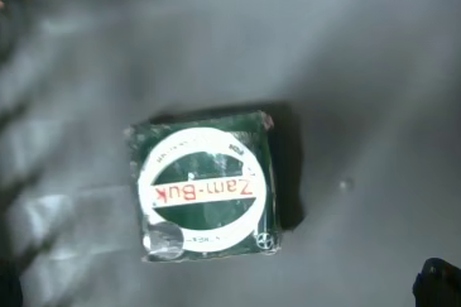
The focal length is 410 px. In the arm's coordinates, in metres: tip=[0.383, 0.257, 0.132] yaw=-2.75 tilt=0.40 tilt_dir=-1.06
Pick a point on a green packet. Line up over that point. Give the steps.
Green packet: pixel (201, 163)
Going straight down, the gripper lands at: (221, 206)
Offset right in the image ≈ -0.009 m
Offset up in the image ≈ 0.019 m
Image right, in the arm's axes = (cos(yaw), sin(yaw)) = (cos(-2.75), sin(-2.75)) = (-0.924, -0.382)
Image up, in the arm's axes = (-sin(yaw), cos(yaw)) = (0.382, -0.924)
Move = offset right × image right + offset up × image up = -0.009 × (-0.924, -0.382) + 0.019 × (0.382, -0.924) = (0.016, -0.014) m
New position = tip + move = (0.383, 0.257) + (0.016, -0.014) = (0.399, 0.243) m
Length of the move = √(0.016² + (-0.014)²) = 0.021 m
Lined up before moving (within 0.02 m)? 0.021 ≥ 0.02, so no
